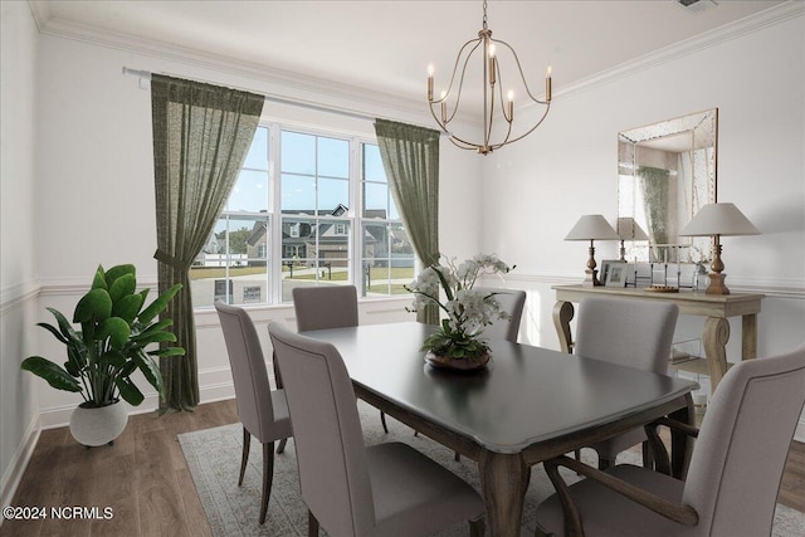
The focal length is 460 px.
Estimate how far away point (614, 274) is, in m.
3.848
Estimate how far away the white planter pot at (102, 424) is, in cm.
274.6
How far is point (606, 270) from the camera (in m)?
3.922
